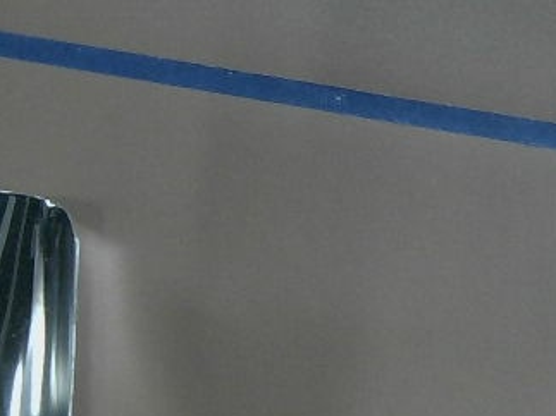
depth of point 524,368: 11.7 in
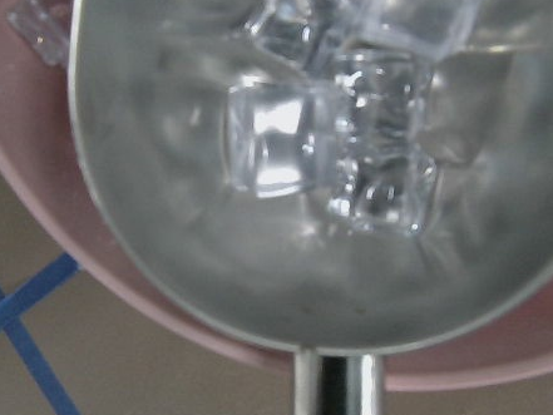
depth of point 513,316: 5.9 in
